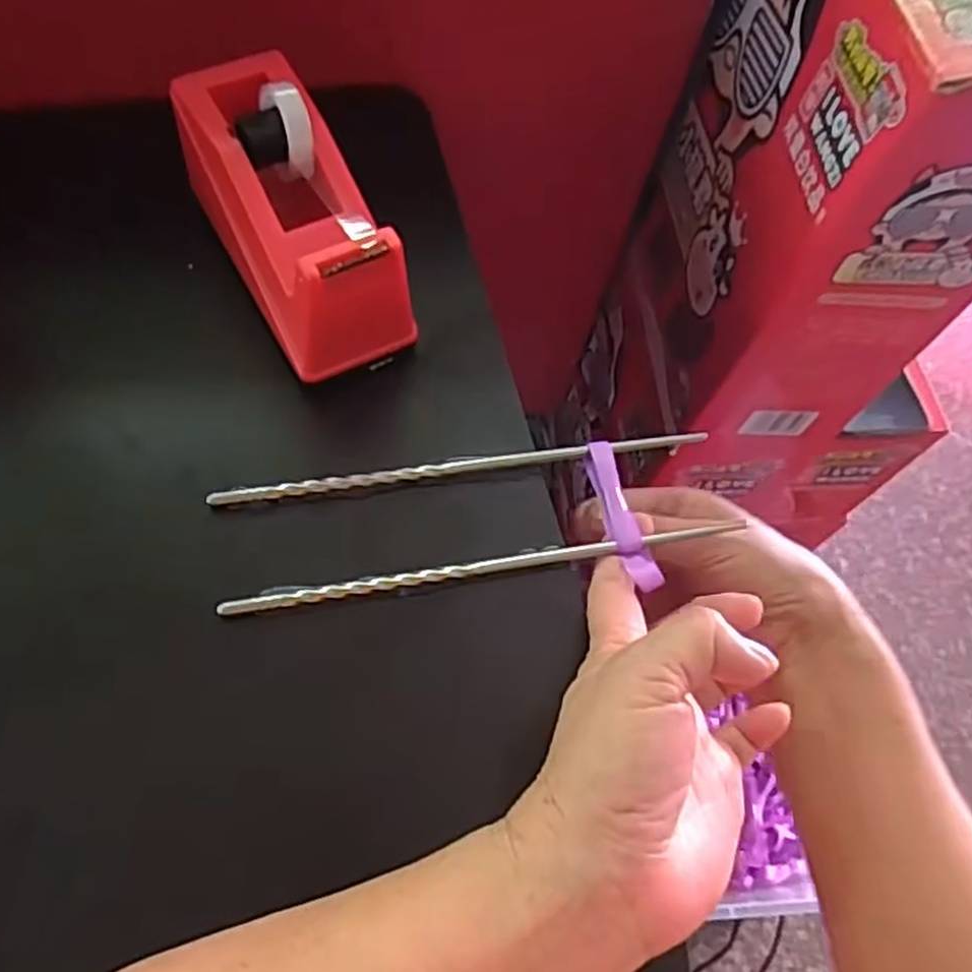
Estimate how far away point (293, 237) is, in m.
0.328
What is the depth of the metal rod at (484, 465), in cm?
33.9
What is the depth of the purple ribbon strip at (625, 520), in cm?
32.9
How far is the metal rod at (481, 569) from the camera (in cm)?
31.7
